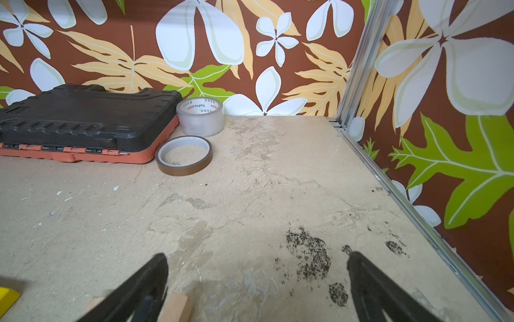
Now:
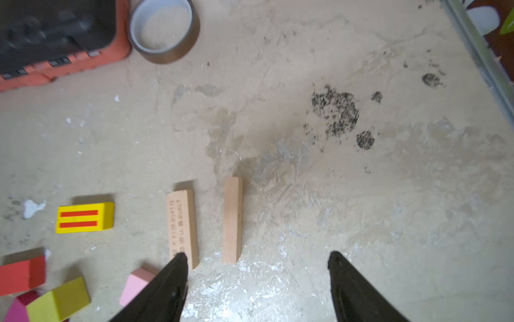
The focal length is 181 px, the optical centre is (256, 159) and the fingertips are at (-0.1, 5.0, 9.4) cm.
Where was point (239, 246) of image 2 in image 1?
out of view
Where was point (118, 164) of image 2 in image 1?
[68, 247]
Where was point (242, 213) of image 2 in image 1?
out of view
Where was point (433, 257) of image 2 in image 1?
out of view
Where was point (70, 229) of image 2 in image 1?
out of view
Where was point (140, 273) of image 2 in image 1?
out of view
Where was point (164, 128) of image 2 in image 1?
[140, 224]
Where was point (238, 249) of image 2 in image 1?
out of view
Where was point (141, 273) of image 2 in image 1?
out of view
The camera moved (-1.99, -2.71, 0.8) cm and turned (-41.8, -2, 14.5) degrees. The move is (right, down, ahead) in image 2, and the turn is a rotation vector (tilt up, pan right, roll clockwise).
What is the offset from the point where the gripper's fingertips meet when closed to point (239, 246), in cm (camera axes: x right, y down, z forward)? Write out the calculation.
In image 1: out of view, so can't triangulate
Depth ≈ 18.4 cm
Right of the camera ≈ -1.7 cm
Down from the camera ≈ 8.2 cm
Offset = (right, down, depth) - fingertips = (-1.7, 8.2, 18.4) - (-0.1, 5.0, 9.4) = (-1.6, 3.2, 9.0) cm
Between the fingers? no
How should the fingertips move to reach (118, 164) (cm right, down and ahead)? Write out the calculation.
In image 1: (68, 247)
Lens distortion: small, but non-square pixels can throw off triangulation
Depth ≈ 22.2 cm
Right of the camera = (x - centre x) · depth / focal length = (118 - 256) · 22.2 / 181 = -16.9 cm
Down from the camera = (y - centre y) · depth / focal length = (164 - 159) · 22.2 / 181 = 0.6 cm
Offset = (right, down, depth) - fingertips = (-16.9, 0.6, 22.2) - (-0.1, 5.0, 9.4) = (-16.8, -4.4, 12.8) cm
Between the fingers? no
